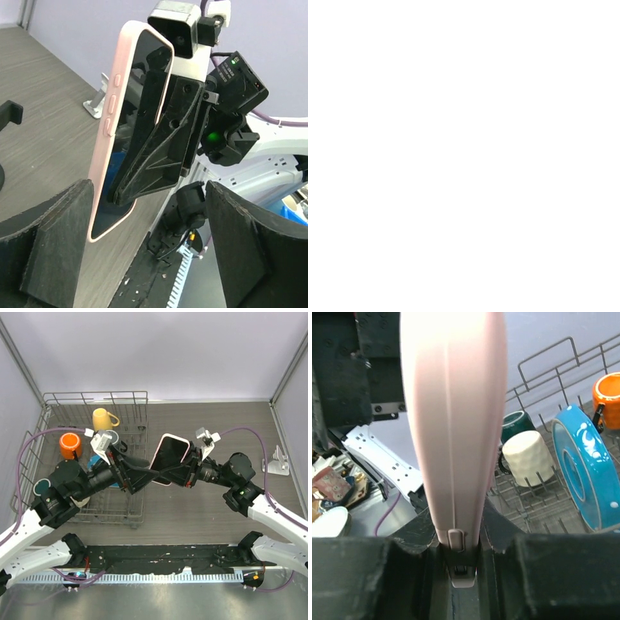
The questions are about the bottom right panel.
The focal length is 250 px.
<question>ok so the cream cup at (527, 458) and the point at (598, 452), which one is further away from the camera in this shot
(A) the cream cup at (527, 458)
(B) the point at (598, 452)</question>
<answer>(A)</answer>
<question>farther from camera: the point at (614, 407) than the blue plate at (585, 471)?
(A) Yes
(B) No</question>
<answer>(A)</answer>
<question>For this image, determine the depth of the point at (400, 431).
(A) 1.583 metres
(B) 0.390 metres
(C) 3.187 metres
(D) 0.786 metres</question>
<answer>(D)</answer>
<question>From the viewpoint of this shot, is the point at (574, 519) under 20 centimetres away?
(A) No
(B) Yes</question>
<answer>(A)</answer>
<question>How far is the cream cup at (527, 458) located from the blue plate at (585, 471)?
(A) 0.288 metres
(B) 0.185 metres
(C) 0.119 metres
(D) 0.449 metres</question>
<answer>(B)</answer>
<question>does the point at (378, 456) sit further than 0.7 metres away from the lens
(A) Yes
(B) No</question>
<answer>(B)</answer>
